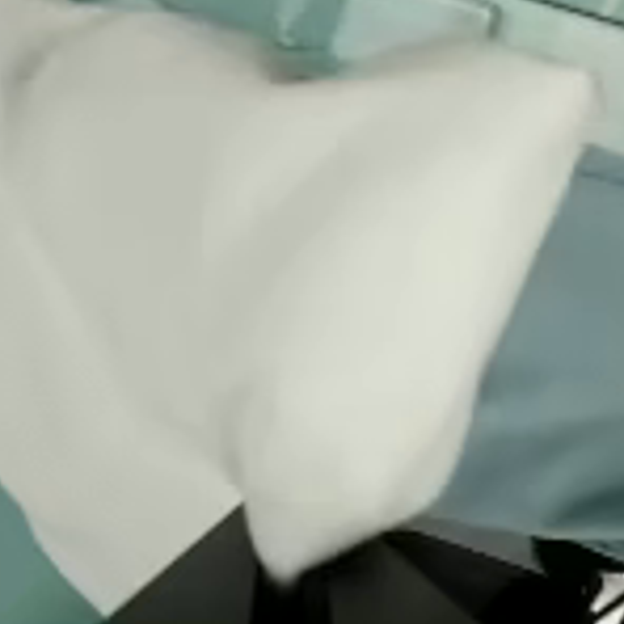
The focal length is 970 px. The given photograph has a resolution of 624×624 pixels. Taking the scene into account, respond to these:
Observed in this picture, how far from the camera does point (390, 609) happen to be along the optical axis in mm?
140

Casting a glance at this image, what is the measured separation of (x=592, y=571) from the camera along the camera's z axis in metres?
0.37

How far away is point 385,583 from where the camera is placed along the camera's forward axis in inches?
5.86

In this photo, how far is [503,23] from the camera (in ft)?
1.16

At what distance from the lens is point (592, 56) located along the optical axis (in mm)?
349

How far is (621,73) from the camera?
1.146 feet

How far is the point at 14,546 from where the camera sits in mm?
466

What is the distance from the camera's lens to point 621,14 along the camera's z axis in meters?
0.35

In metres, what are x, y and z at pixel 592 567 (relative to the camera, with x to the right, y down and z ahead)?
(0.107, 0.098, 0.372)

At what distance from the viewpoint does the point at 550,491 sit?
0.36 m
